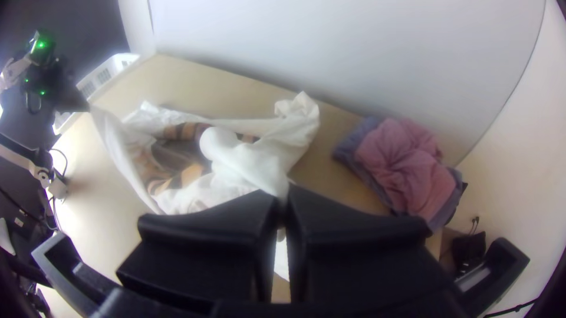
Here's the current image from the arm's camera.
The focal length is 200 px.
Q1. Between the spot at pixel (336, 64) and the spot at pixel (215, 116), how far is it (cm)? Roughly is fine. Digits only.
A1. 45

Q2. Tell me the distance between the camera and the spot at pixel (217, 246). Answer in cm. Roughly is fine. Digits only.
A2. 4

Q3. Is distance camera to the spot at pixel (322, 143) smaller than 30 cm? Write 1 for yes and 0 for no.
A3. 0

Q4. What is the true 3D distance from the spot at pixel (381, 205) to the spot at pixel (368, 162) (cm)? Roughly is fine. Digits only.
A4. 10

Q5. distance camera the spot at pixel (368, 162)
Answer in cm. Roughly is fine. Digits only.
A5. 38

